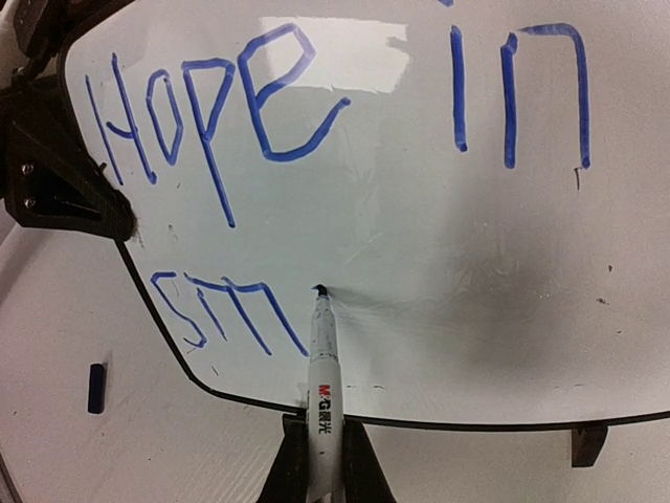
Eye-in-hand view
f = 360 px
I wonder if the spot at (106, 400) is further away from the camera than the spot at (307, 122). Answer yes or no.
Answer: yes
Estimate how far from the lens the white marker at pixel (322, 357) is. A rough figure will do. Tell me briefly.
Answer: Close to 4in.
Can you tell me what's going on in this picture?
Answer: A black gripper is holding a white-barrelled marker with its tip at a white board edged in black. Blue handwriting on the board reads "Hope in" with "sm" below it. A small dark blue piece that looks like a cap lies off to the left on a pale surface.
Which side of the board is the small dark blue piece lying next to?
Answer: It is lying next to the left side of the board, near the lower-left corner.
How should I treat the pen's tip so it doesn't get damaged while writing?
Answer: Press lightly, and recap after use.
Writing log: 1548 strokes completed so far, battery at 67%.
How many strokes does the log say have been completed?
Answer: The log says 1548 strokes have been completed.
